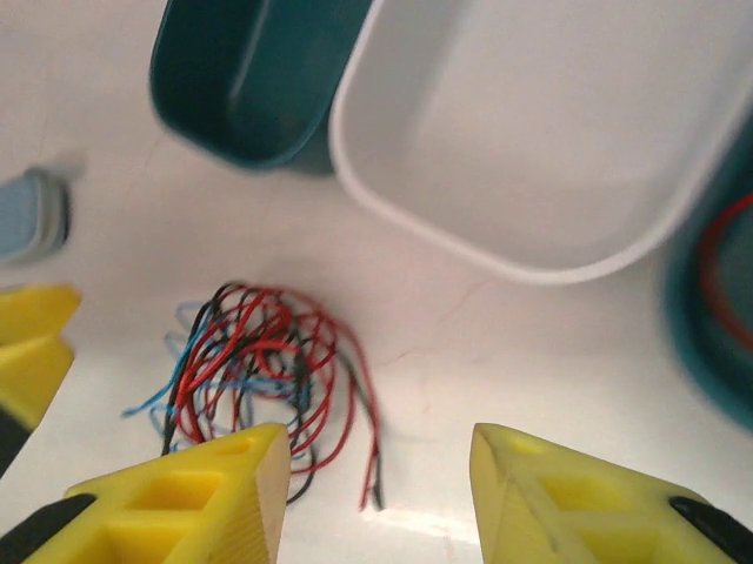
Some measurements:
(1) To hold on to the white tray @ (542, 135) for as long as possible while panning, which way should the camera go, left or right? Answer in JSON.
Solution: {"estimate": "right"}
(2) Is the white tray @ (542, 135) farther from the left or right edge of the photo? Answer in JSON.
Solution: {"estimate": "left"}
